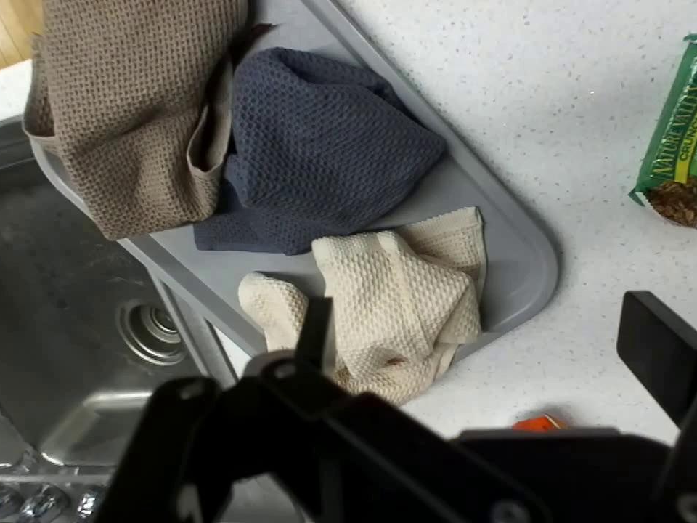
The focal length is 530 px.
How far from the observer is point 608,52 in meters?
0.339

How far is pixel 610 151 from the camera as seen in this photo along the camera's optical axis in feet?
1.204

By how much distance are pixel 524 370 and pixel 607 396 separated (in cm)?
7.6

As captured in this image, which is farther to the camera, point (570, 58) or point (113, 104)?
point (113, 104)

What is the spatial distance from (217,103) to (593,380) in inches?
15.65

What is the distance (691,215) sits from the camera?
0.361 meters

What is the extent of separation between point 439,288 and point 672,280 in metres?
0.183

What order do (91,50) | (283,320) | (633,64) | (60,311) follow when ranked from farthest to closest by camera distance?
(60,311) → (283,320) → (91,50) → (633,64)

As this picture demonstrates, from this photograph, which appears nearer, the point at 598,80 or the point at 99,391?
the point at 598,80

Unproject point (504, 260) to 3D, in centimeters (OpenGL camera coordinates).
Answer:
(12.8, 0.1, -42.7)

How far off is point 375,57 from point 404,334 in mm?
201

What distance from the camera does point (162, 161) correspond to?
419 millimetres

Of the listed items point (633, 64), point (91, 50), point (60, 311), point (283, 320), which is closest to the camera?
point (633, 64)

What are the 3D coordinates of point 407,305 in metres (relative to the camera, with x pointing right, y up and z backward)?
(0.045, -0.033, -0.398)

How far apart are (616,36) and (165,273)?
0.426 meters

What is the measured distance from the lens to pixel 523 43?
0.351 m

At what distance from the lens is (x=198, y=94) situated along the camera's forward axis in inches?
15.54

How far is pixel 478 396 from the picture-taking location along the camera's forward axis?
50.8 cm

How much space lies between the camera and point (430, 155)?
0.369 metres

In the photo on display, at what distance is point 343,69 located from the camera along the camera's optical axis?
0.366 metres

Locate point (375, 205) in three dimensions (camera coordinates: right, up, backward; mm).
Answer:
(20, 41, -386)

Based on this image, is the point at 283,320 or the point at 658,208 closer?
the point at 658,208

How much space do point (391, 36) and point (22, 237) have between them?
25.16 inches
